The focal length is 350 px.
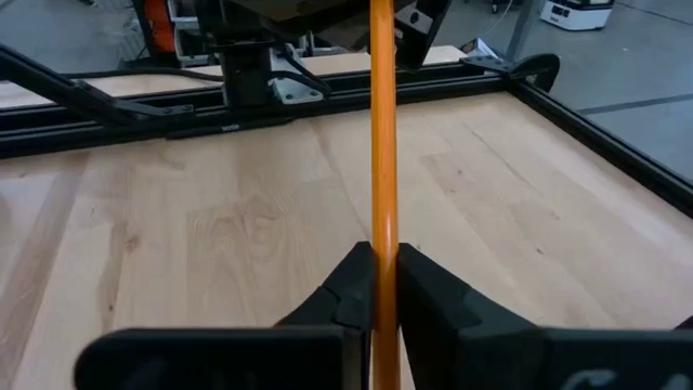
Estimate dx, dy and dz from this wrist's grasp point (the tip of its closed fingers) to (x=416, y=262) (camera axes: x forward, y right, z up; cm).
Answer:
(-2.1, 0.7, 0.2)

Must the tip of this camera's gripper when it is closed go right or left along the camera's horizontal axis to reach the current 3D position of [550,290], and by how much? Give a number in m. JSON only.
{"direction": "right", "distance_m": 0.141}

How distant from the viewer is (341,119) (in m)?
0.428

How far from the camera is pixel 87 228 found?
0.285 m

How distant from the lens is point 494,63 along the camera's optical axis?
1.700ft

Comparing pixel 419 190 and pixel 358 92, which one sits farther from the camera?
pixel 358 92

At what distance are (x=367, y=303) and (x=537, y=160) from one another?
380 mm

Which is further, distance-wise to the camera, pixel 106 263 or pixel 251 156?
pixel 251 156

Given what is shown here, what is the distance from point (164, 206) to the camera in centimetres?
30.8

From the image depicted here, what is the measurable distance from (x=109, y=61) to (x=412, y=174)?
8.778ft

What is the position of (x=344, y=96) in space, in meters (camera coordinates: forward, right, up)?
(0.432, -0.004, 0.123)

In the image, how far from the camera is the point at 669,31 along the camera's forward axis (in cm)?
348.7

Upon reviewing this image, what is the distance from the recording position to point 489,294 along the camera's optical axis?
25.5 cm

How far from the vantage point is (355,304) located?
0.066 meters

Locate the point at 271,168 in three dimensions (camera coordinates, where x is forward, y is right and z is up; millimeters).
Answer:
(353, -77, 29)

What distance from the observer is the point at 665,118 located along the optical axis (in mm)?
2169

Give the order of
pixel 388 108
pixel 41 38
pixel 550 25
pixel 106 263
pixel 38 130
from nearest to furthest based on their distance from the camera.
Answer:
pixel 388 108, pixel 106 263, pixel 38 130, pixel 41 38, pixel 550 25

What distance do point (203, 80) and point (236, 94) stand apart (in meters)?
0.127

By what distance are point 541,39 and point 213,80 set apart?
3.620 metres

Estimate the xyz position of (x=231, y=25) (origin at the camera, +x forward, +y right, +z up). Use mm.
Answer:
(342, -115, 168)

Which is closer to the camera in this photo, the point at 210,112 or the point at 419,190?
the point at 419,190

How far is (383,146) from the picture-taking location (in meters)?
0.089

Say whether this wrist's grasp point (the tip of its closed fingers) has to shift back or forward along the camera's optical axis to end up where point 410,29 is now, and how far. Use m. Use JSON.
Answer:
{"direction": "forward", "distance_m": 0.096}

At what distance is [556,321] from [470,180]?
6.03 inches

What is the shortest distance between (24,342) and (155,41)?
2191 millimetres

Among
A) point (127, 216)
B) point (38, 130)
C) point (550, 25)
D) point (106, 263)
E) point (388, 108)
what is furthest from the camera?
point (550, 25)

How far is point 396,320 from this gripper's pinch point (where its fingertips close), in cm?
2.5
